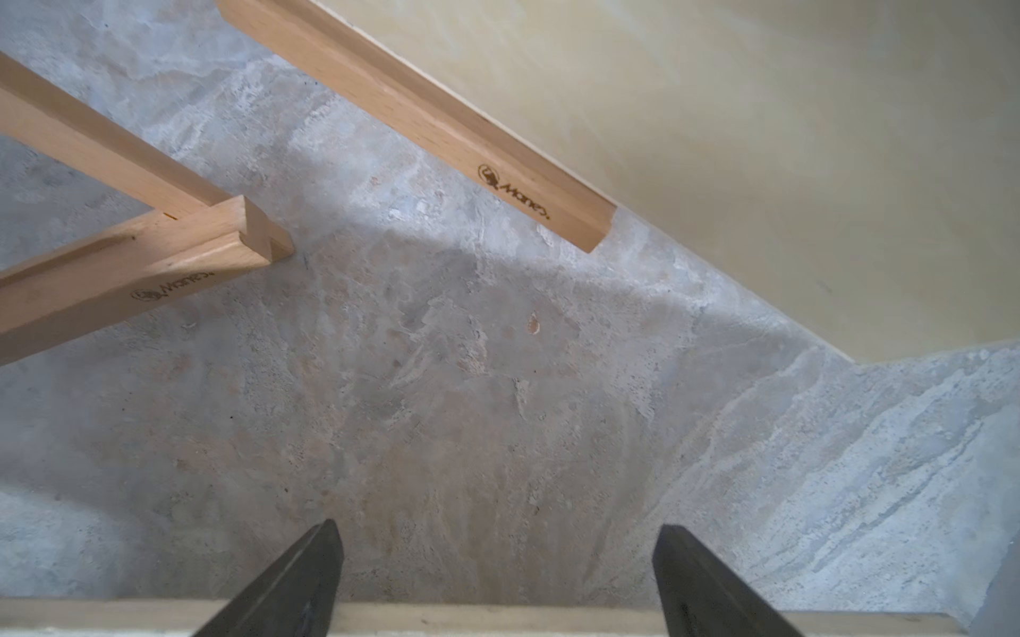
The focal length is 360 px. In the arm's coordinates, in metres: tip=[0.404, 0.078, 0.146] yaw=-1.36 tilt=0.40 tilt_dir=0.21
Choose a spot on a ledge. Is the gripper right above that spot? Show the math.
Ledge: at (442, 127)
Where the gripper would land: (497, 405)
Offset right in the picture ≈ -0.025 m
Offset up in the picture ≈ 0.130 m
Picture right, in the arm's axes = (cos(yaw), sin(yaw)) = (cos(-1.36), sin(-1.36)) = (0.209, -0.978)
Picture up, in the arm's axes = (-sin(yaw), cos(yaw)) = (0.978, 0.209)
Move = offset right * picture right + offset up * picture up = -0.025 * (0.209, -0.978) + 0.130 * (0.978, 0.209) = (0.122, 0.052) m
Goal = tip + move = (0.404, 0.078) + (0.122, 0.052) = (0.526, 0.130) m
Distance to move = sqrt(0.122^2 + 0.052^2) = 0.133 m
Lined up (within 0.02 m)? 0.133 >= 0.02, so no
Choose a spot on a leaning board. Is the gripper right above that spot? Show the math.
Leaning board: at (773, 137)
Where the gripper would land: (497, 405)
Offset right in the picture ≈ 0.082 m
Offset up in the picture ≈ 0.106 m
Picture right, in the arm's axes = (cos(yaw), sin(yaw)) = (cos(-1.36), sin(-1.36)) = (0.209, -0.978)
Picture up, in the arm's axes = (-sin(yaw), cos(yaw)) = (0.978, 0.209)
Move = offset right * picture right + offset up * picture up = 0.082 * (0.209, -0.978) + 0.106 * (0.978, 0.209) = (0.121, -0.058) m
Goal = tip + move = (0.404, 0.078) + (0.121, -0.058) = (0.525, 0.020) m
Distance to move = sqrt(0.121^2 + (-0.058)^2) = 0.134 m
Lined up (within 0.02 m)? 0.134 >= 0.02, so no
